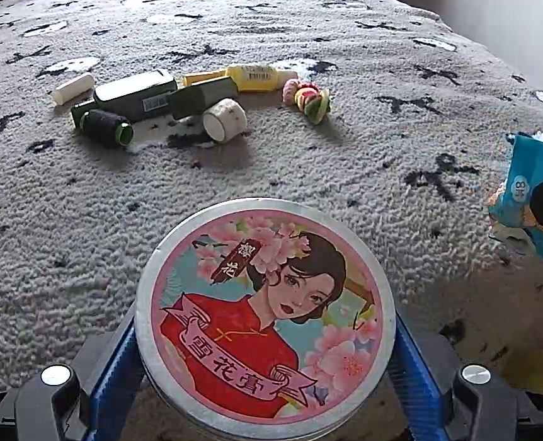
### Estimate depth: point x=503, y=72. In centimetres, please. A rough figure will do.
About 57 centimetres

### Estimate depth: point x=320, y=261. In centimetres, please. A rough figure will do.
About 10 centimetres

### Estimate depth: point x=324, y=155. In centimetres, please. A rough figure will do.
About 33 centimetres

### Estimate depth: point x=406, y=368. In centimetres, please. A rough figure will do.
About 9 centimetres

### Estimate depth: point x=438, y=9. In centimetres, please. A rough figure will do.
About 153 centimetres

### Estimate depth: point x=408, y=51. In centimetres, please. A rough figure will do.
About 57 centimetres

